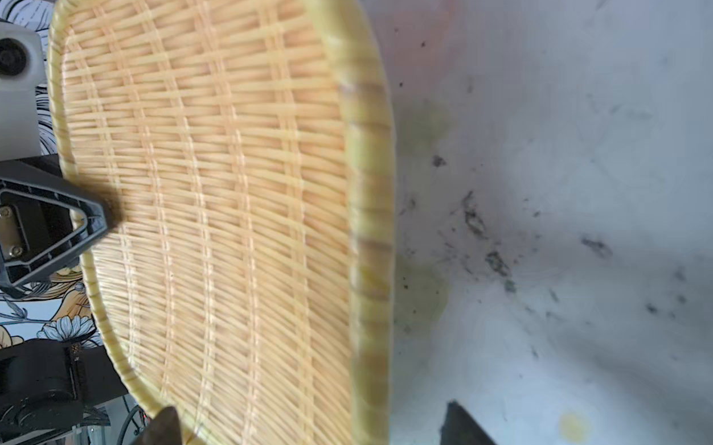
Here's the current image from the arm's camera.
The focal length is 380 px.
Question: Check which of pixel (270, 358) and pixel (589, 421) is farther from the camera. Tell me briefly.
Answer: Pixel (270, 358) lies farther out.

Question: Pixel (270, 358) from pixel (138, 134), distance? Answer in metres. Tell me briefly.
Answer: I'd say 0.112m.

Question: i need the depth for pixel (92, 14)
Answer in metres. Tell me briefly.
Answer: The camera is 0.147m from pixel (92, 14).

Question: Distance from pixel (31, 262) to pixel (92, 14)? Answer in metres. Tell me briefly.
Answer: Roughly 0.131m.

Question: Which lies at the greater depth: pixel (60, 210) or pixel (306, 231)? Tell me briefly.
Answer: That's pixel (60, 210).

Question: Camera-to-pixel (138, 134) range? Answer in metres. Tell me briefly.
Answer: Close to 0.166m.

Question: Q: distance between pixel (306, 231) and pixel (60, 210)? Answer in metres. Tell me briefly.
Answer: Estimated: 0.178m.

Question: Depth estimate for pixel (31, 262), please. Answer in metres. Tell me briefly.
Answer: 0.192m from the camera.

